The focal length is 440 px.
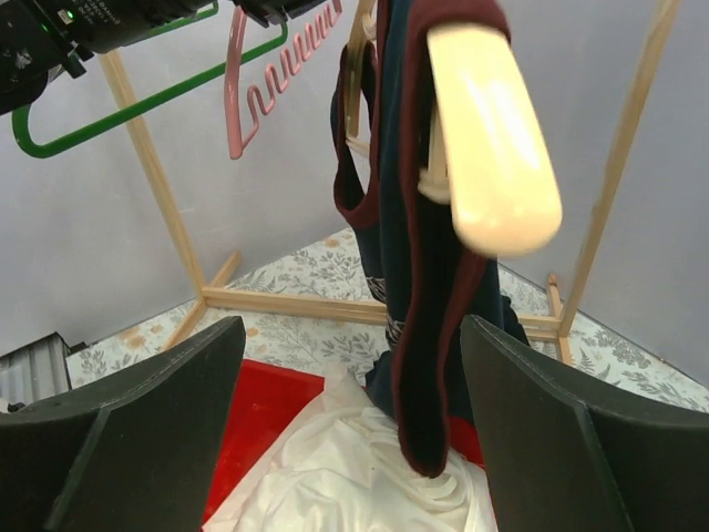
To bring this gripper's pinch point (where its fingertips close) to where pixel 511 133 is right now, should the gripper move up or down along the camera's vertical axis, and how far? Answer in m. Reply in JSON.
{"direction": "up", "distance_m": 0.055}

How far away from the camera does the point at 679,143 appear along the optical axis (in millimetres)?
508

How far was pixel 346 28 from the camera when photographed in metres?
0.775

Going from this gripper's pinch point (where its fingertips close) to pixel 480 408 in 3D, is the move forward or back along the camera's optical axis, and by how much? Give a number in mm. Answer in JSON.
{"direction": "back", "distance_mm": 24}

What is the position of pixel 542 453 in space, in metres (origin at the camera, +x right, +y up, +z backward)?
(0.037, -0.036, -0.084)

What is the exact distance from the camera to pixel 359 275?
2.682ft

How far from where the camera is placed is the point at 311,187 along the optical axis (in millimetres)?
902

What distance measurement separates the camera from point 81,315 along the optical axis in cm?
75.9

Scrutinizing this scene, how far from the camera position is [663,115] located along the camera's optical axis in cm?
51.2

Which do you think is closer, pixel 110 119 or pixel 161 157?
pixel 110 119

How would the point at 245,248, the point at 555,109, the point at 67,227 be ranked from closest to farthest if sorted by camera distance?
the point at 555,109
the point at 67,227
the point at 245,248

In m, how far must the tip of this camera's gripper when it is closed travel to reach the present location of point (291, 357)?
0.544

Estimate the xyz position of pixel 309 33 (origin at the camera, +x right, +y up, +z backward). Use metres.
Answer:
(-0.052, 0.271, -0.494)

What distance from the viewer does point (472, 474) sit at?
0.399m

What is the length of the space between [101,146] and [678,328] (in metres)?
0.872

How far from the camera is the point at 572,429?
72mm

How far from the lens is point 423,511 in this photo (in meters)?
0.379

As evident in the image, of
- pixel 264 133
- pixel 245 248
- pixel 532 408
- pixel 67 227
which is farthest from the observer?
pixel 245 248

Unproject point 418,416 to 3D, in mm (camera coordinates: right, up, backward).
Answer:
(39, -89, -265)

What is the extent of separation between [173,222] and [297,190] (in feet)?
0.944

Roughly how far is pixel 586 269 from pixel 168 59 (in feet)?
2.183

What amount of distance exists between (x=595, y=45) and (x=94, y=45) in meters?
0.560

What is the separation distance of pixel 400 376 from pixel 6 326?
745 mm

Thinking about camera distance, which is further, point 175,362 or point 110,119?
point 110,119

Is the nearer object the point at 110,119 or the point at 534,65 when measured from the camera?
the point at 110,119

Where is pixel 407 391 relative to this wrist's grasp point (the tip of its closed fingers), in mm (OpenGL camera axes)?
(32, -51, -105)

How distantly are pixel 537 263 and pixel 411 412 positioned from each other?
0.577 metres
